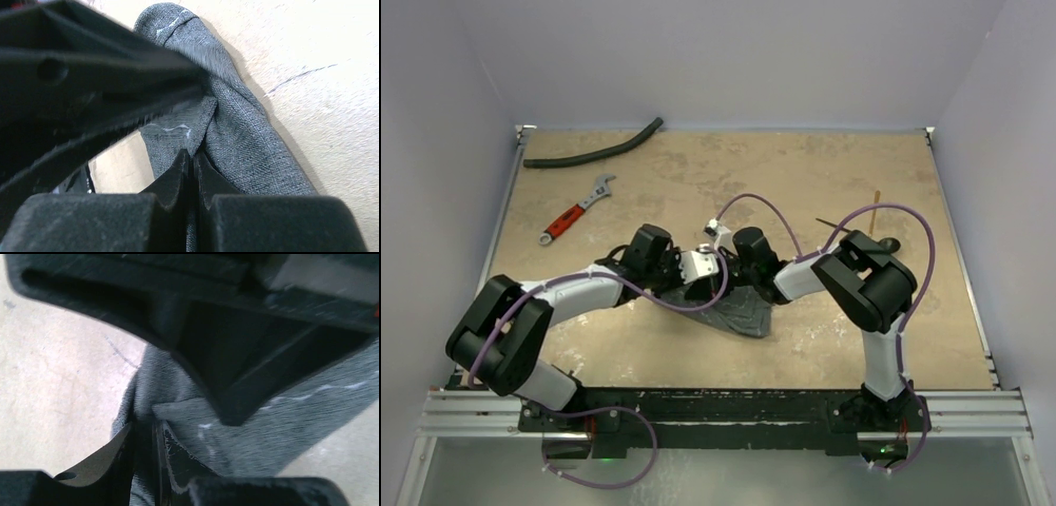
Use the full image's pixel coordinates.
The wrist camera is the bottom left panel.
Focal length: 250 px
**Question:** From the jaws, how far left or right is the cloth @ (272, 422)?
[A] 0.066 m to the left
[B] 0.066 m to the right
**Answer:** [B]

